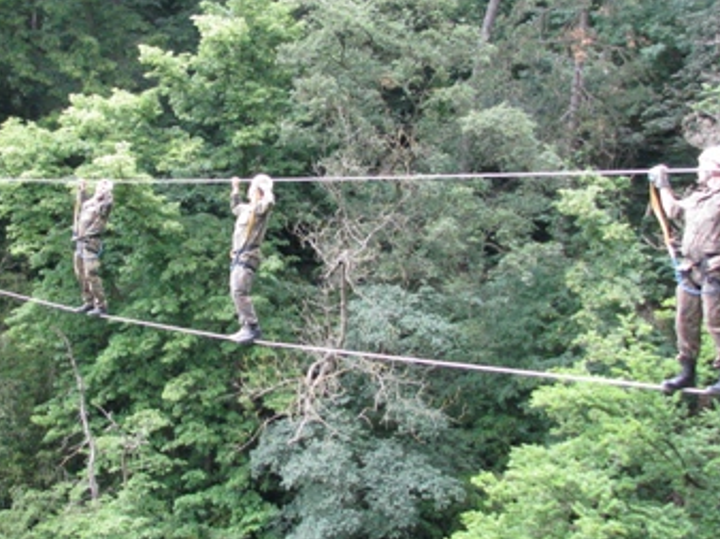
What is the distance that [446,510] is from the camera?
54.0 feet

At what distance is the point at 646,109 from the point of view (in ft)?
64.6

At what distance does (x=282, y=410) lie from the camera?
51.5 feet

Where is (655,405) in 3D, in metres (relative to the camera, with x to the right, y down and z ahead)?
(3.48, 1.60, 13.17)

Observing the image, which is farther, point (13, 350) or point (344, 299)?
point (13, 350)

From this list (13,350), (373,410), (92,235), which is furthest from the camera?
(13,350)

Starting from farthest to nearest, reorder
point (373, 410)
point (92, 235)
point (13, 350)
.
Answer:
point (13, 350) > point (373, 410) > point (92, 235)

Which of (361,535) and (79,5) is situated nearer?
(361,535)

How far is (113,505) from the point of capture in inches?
618

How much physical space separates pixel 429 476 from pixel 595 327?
3.15m

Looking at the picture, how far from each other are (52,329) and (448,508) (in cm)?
698

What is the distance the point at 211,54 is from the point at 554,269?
6.37m

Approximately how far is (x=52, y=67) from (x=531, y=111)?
948cm

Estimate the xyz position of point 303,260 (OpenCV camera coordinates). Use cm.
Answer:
(-104, -16, 1972)

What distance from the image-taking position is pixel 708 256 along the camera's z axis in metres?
7.47

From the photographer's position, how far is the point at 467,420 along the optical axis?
17.2m

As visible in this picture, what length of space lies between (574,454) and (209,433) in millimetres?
5936

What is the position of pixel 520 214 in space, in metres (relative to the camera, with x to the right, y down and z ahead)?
(2.50, -0.88, 17.04)

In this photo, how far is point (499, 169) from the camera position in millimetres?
17854

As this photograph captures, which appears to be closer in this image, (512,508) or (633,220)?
(512,508)

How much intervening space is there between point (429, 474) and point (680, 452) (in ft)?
12.1

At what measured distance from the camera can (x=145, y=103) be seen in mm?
16707

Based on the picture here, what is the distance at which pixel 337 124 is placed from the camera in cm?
1648
